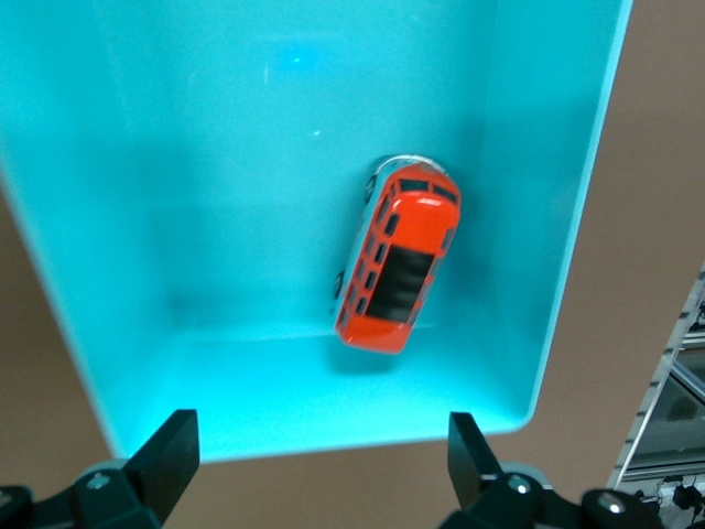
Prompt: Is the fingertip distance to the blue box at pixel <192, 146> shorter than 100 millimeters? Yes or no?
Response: No.

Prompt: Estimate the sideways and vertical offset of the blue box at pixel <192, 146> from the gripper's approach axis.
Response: 86 millimeters left, 121 millimeters up.

